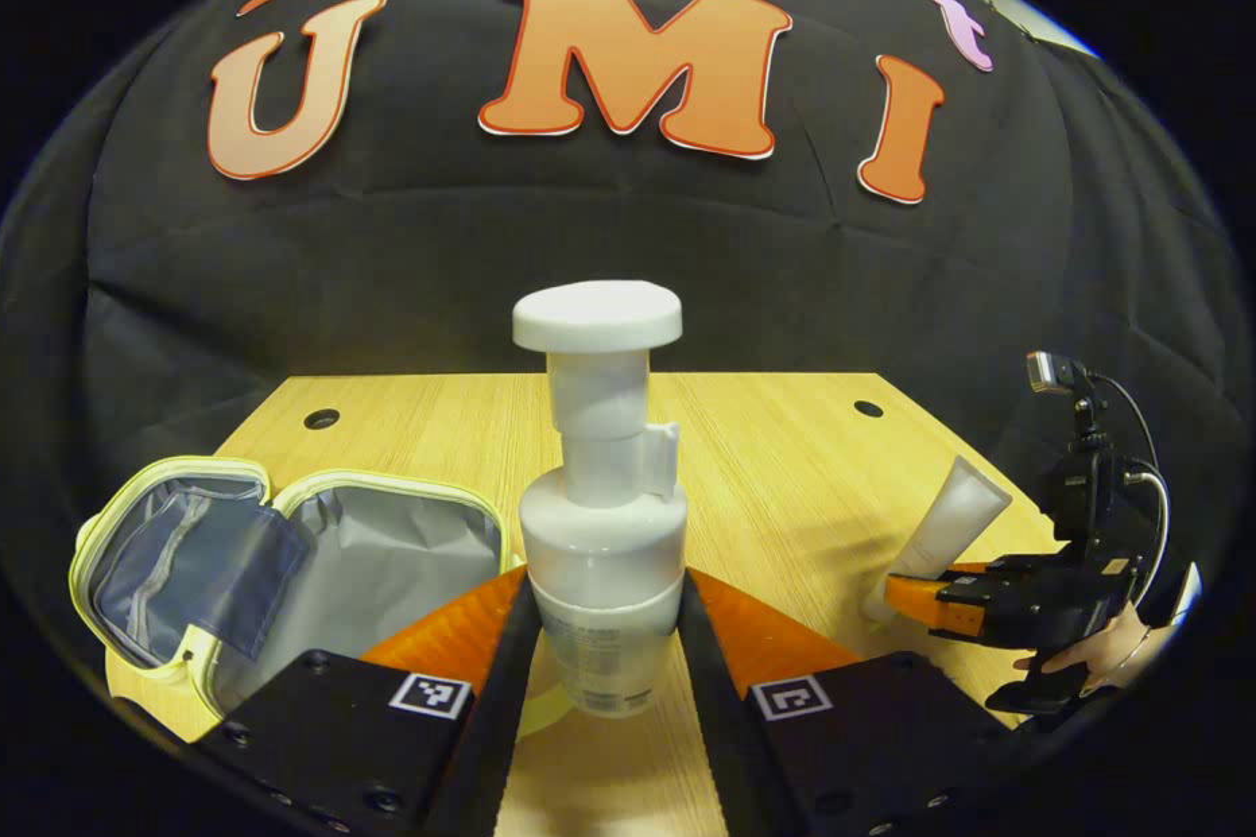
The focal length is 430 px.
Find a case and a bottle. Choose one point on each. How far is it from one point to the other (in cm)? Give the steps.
Case: pixel (344, 554), depth ≈ 31.8 cm
Bottle: pixel (607, 504), depth ≈ 10.2 cm
Gap across the image ≈ 27.7 cm
Depth gap = 31.8 - 10.2 = 21.6 cm
Straight-line distance = √(gap across the image² + depth gap²) = √(27.7² + 21.6²) = 35.1 cm
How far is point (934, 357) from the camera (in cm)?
78.8
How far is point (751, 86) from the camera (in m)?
0.396
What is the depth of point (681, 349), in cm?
66.6
